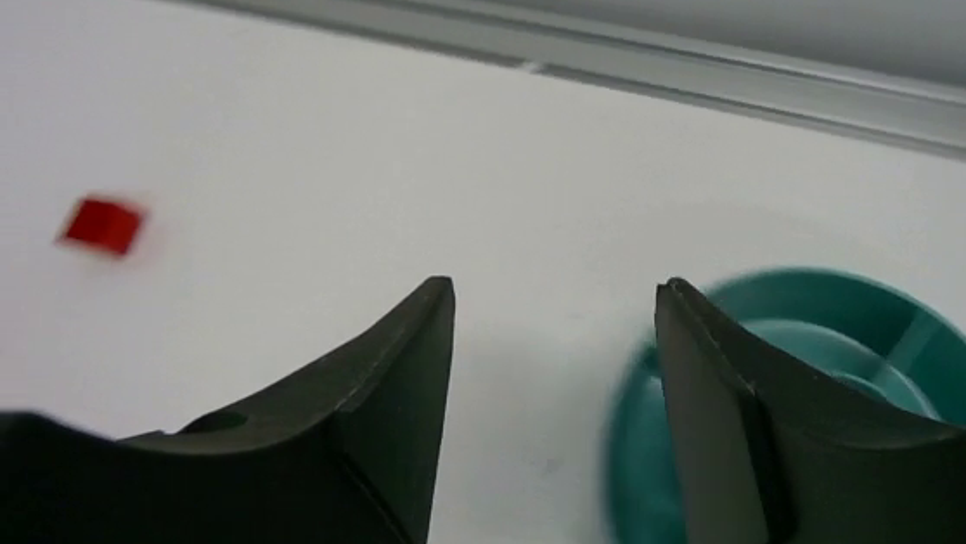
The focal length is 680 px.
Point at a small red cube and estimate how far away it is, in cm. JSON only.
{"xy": [106, 224], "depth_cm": 40.6}
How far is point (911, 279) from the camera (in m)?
0.345
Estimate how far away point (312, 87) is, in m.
0.454
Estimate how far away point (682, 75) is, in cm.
43.3
